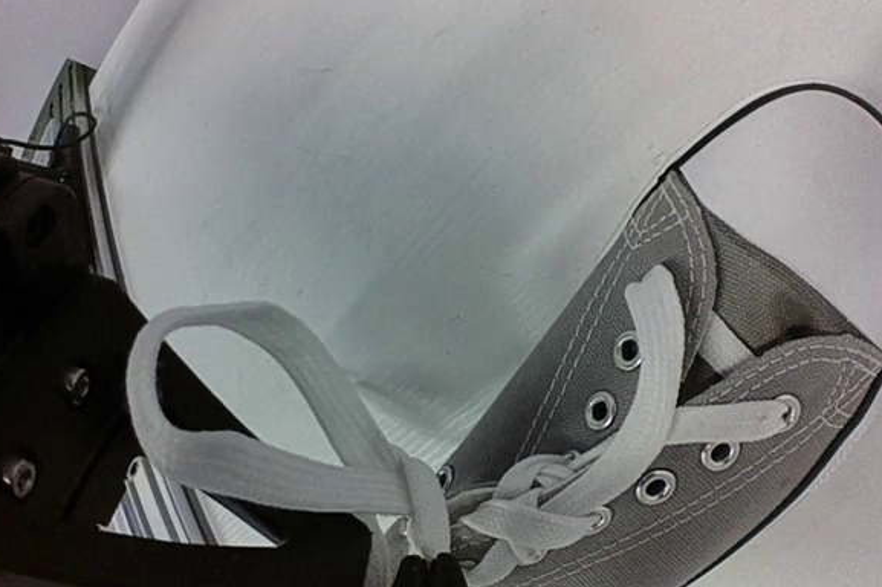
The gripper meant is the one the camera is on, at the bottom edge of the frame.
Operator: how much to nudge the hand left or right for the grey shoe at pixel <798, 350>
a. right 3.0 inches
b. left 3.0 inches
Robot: a
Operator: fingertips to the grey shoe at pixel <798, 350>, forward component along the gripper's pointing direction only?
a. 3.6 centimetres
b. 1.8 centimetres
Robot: b
